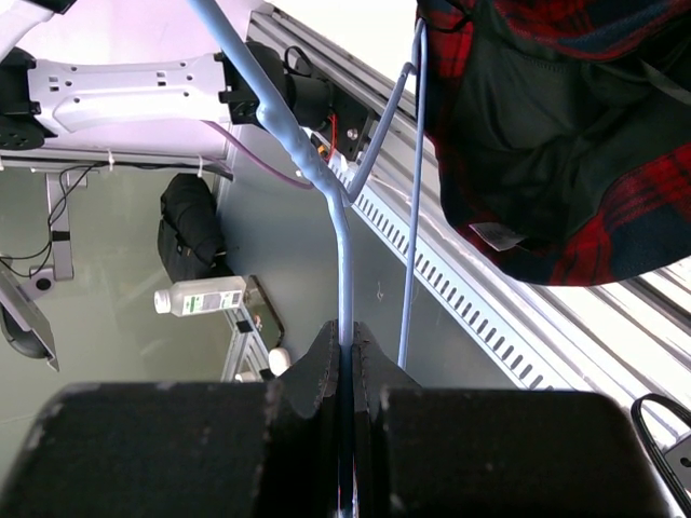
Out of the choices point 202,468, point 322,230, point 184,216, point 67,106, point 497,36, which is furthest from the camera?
point 184,216

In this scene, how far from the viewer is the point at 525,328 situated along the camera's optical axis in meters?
0.374

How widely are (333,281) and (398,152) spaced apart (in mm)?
237

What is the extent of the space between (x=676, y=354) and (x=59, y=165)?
918mm

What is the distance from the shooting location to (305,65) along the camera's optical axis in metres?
0.610

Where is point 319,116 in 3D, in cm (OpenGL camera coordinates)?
(-5.0, 18.1, -55.4)

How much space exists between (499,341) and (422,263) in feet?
0.397

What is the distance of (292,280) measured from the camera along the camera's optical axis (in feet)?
2.428

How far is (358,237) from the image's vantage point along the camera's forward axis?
1.856 ft

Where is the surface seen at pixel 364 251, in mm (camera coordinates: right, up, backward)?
(11, 0, -560)

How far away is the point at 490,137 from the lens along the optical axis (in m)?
0.351

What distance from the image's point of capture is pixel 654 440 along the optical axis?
293 millimetres

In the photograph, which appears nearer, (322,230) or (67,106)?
(67,106)

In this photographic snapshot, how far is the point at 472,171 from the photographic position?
1.192 feet

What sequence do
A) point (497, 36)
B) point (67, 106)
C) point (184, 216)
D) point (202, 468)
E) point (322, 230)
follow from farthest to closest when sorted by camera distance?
point (184, 216) → point (322, 230) → point (67, 106) → point (497, 36) → point (202, 468)

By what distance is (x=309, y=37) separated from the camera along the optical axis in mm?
625

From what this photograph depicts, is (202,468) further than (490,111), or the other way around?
(490,111)

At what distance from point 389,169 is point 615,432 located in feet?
1.566

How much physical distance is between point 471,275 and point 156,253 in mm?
874

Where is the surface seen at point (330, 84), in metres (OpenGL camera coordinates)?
(-0.034, 0.225, -0.560)

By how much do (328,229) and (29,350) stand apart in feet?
1.641

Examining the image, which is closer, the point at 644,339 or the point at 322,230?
the point at 644,339

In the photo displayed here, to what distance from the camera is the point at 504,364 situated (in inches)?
15.69
